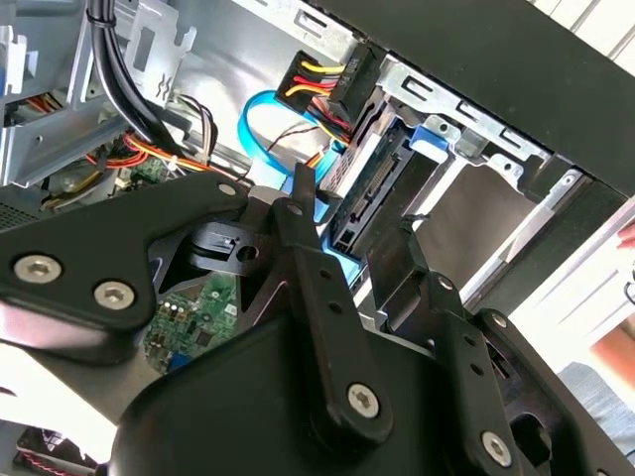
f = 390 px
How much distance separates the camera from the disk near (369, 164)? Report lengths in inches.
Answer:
7.7
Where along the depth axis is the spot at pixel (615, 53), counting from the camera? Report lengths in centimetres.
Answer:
29.9
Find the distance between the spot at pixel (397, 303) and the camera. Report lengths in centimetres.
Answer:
12.6
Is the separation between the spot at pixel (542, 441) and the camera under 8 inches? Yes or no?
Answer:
yes
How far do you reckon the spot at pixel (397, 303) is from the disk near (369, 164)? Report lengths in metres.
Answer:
0.089
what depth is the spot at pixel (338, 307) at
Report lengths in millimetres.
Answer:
83
